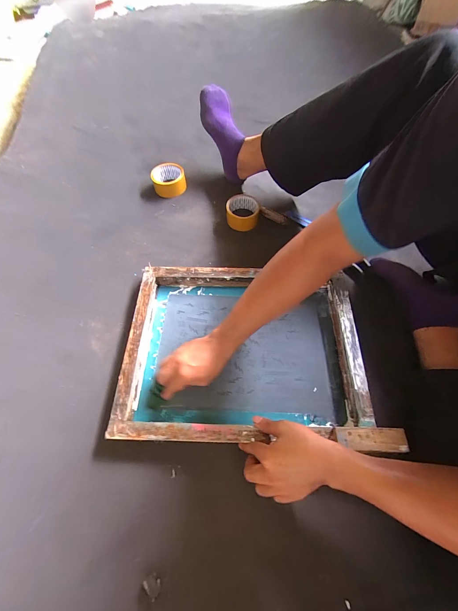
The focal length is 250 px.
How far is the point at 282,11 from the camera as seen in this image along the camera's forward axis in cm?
137.1

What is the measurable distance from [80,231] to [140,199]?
184mm

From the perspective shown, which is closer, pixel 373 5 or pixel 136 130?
pixel 136 130

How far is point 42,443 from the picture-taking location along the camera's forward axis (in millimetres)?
470

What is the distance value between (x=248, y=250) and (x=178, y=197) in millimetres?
270

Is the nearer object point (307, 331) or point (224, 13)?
point (307, 331)

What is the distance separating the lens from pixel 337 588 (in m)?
0.365

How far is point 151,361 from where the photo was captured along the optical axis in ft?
1.743

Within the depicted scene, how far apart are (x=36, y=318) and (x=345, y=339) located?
67.3cm

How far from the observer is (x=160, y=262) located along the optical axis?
64.8 cm

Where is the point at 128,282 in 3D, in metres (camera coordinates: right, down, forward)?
(-0.242, -0.056, 0.616)

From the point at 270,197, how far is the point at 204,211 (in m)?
0.213

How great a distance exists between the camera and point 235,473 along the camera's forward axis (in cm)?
44.3

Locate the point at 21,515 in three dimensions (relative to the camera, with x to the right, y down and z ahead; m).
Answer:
(-0.343, 0.346, 0.423)

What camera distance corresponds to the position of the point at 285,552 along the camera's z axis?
389mm

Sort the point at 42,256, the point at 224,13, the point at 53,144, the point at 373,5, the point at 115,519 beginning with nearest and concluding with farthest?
the point at 115,519, the point at 42,256, the point at 53,144, the point at 224,13, the point at 373,5

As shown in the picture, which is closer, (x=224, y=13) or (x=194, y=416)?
(x=194, y=416)

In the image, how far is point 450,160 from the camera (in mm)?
244

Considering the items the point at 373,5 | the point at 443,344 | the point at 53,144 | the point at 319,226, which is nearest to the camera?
the point at 319,226

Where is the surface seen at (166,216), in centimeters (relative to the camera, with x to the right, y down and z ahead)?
(-17.4, -24.8, 70.8)

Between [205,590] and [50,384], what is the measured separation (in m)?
0.439

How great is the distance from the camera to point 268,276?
0.411m

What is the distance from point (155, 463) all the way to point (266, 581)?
0.234m
